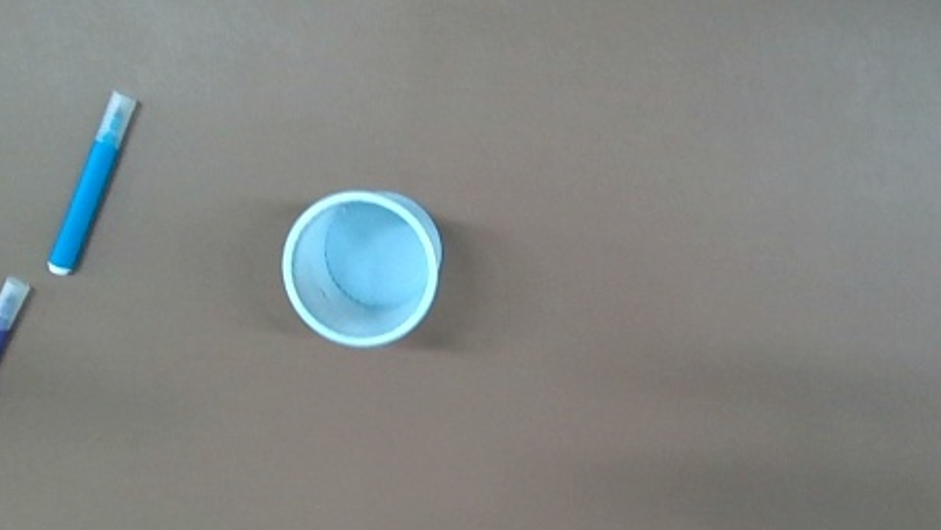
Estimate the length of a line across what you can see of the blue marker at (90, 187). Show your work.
Real size ≈ 13.2 cm
Edge pixels: (57, 274), (125, 96)
Apparent size = √((125 − 57)² + (274 − 96)²) = 191 px
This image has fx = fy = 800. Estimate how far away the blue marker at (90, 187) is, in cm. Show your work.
Depth = focal length × real size ÷ apparent size = 800 × 13.2 ÷ 191 = 55.3 cm
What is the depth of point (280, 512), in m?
0.60
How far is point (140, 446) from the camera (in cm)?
59.1
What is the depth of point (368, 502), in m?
0.60
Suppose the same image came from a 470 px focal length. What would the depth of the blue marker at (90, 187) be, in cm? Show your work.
Depth = focal length × real size ÷ apparent size = 470 × 13.2 ÷ 191 = 32.5 cm
